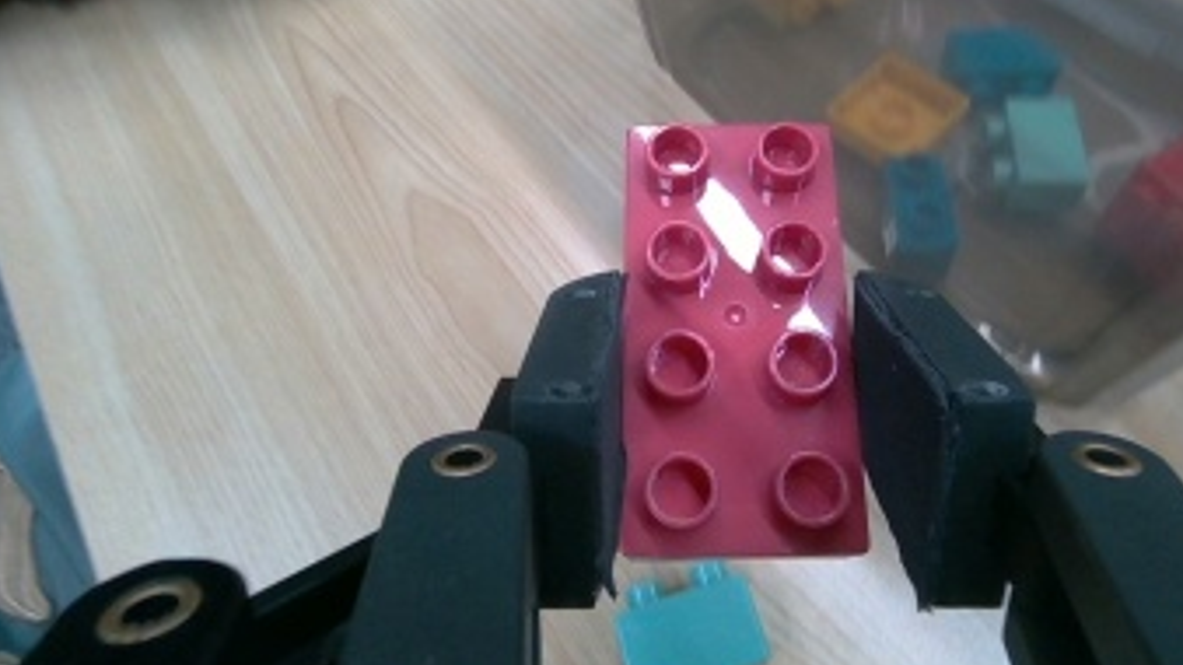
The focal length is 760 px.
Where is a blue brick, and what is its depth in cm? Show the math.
Location: (691, 638)
Edges: (621, 650), (754, 606)
Span in pixels = sqrt((754 - 621)^2 + (650 - 606)^2) = 140 px
True span ≈ 3.1 cm
Depth = focal length * true span / span in pixels = 760 * 3.1 / 140 = 16.8 cm
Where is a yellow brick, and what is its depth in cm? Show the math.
Location: (897, 110)
Edges: (861, 73), (932, 145)
Span in pixels = sqrt((932 - 861)^2 + (145 - 73)^2) = 101 px
True span ≈ 2.2 cm
Depth = focal length * true span / span in pixels = 760 * 2.2 / 101 = 16.6 cm
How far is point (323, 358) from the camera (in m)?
0.229
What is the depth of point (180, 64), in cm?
30.1
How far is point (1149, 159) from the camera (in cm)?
11.7
